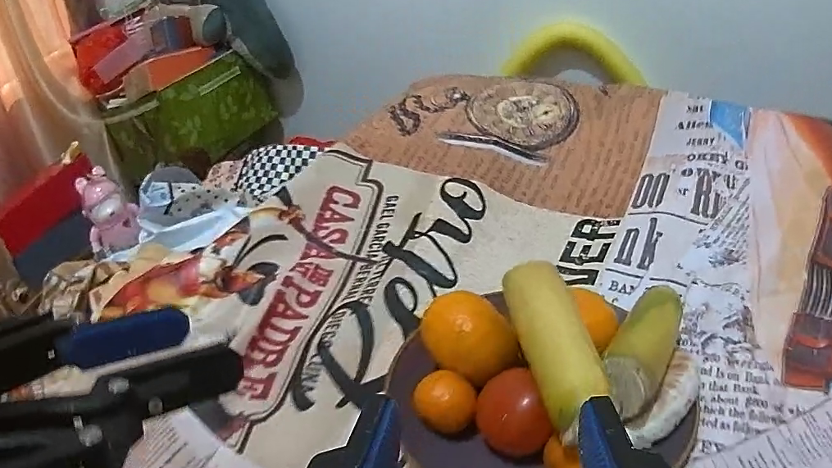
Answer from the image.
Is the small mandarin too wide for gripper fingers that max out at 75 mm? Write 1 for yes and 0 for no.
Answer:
0
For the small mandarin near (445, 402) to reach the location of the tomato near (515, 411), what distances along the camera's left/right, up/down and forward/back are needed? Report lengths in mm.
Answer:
38 mm to the right, 1 mm down and 15 mm back
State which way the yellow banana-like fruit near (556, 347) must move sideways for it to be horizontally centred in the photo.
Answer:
left
